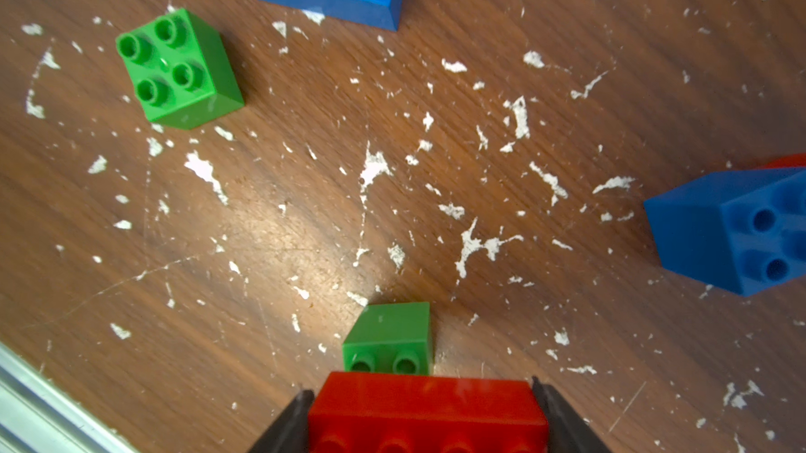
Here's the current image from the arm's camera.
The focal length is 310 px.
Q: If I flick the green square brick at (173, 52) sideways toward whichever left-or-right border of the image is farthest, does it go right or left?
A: Right.
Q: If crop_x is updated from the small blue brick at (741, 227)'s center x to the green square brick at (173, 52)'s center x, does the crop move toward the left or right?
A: Left.
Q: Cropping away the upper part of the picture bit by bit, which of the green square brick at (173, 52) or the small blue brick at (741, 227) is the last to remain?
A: The small blue brick.
